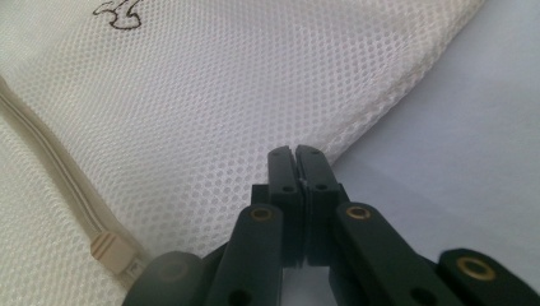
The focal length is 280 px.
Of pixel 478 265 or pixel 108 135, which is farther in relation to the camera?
pixel 108 135

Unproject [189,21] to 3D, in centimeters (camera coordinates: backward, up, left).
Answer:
(-19.1, 9.1, 5.6)

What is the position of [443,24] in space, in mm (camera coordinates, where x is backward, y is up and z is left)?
(-139, 65, -88)

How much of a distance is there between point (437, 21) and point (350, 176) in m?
0.10

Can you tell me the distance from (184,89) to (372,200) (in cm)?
12.4

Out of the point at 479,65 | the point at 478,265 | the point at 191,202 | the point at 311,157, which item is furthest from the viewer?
the point at 479,65

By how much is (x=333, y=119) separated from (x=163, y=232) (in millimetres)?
87

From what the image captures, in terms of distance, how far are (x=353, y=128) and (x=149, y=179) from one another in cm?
9.7

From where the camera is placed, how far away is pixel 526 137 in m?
0.12

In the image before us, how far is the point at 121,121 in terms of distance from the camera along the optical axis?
168 millimetres

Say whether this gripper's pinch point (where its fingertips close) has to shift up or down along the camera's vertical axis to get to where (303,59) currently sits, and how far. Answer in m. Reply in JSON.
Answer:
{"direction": "up", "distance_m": 0.061}

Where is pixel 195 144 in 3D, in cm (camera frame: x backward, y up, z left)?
(-14.1, 0.4, 3.8)

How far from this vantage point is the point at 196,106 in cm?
16.2

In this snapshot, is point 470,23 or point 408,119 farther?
point 470,23

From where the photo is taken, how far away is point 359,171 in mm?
117

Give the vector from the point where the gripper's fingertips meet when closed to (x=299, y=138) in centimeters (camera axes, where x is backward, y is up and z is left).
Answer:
(-1.4, 1.3, -0.5)

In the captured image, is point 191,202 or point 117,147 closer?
point 191,202

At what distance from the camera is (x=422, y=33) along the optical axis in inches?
5.59

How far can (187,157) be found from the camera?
0.14m

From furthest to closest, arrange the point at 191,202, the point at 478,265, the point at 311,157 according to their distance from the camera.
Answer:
the point at 191,202, the point at 311,157, the point at 478,265

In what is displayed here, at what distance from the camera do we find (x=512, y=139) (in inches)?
4.83

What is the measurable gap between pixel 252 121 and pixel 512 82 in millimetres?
129

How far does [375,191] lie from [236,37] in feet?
0.41

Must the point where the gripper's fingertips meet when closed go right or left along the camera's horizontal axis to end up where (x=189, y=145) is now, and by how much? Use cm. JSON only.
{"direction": "left", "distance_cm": 5.0}

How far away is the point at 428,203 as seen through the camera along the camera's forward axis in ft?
0.39

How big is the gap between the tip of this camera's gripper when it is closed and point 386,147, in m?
0.05

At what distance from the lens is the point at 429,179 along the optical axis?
123mm
